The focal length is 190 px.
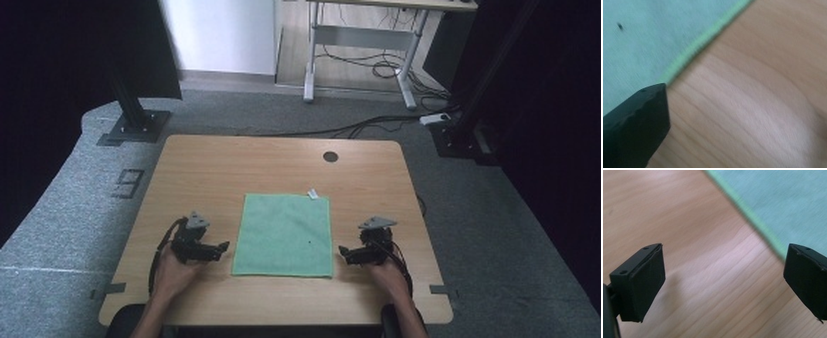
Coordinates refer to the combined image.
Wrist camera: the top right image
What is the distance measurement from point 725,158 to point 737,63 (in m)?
0.060

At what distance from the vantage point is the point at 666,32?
14.5cm

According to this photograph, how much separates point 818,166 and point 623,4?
0.184 metres

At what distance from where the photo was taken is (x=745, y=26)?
0.456ft

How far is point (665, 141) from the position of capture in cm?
11.1

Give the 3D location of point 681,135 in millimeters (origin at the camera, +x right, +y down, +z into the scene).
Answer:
(-19, 30, 111)

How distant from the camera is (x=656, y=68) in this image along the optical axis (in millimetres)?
133

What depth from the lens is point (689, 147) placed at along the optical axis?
4.26 inches

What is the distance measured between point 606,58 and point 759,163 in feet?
0.405

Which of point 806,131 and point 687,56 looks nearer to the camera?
point 806,131

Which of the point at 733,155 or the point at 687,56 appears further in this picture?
the point at 687,56

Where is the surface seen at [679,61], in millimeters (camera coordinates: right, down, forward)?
(-24, -16, 132)

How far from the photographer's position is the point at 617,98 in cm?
12.6

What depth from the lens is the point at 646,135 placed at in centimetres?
7.3

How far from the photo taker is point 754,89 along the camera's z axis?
4.60 inches

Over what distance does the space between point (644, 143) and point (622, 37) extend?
0.103 metres
